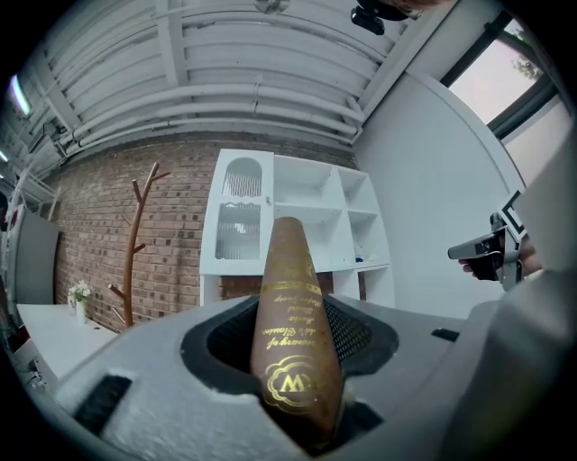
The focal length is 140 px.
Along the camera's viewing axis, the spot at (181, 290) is 664mm out.
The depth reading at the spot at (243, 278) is 787mm.
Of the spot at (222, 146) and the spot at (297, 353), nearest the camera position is the spot at (297, 353).
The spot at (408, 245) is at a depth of 824mm.
